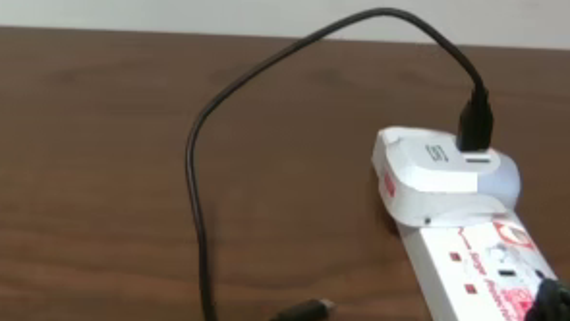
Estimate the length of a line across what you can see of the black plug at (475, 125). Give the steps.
Real size ≈ 3.4 cm
Edges: (471, 151), (482, 88)
Size in the image = √((482 - 471)² + (151 - 88)²) = 64 px
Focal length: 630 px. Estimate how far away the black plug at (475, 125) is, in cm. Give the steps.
Distance = focal length × real size / size in the image = 630 × 3.4 / 64 = 33.5 cm
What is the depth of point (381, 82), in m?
0.528
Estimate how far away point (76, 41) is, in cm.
58.4
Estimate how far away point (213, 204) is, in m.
0.385
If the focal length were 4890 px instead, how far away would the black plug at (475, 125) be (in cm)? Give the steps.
Distance = focal length × real size / size in the image = 4890 × 3.4 / 64 = 259.8 cm
